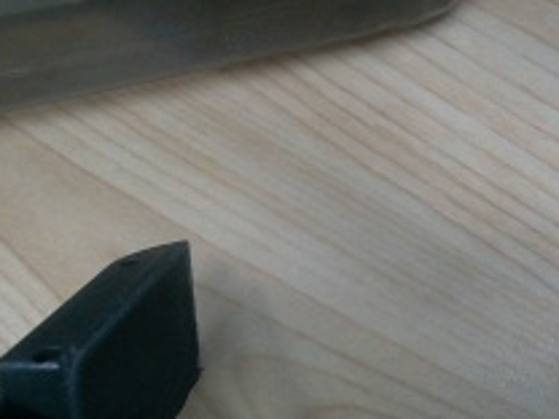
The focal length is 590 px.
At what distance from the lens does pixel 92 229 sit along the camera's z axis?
0.121 m

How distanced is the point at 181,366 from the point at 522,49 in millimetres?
104

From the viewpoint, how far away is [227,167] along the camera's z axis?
12.5 cm

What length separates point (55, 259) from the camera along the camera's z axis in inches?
4.67

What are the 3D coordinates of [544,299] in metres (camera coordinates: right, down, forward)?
(0.048, 0.016, 0.100)

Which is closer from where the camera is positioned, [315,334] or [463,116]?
[315,334]

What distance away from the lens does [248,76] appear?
138mm

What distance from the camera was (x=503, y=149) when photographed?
0.119 meters

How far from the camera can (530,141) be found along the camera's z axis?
11.9 centimetres

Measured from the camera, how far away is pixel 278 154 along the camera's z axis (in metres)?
0.125

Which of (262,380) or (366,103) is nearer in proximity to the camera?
(262,380)

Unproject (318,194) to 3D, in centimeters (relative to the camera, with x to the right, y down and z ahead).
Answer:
(0.8, -0.3, 11.9)

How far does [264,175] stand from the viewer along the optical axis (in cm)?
12.3

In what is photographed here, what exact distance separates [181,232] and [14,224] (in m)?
0.034

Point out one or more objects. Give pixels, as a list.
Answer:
- container wall [130,12]

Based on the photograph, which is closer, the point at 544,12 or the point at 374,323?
the point at 374,323

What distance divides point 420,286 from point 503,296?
0.015 m
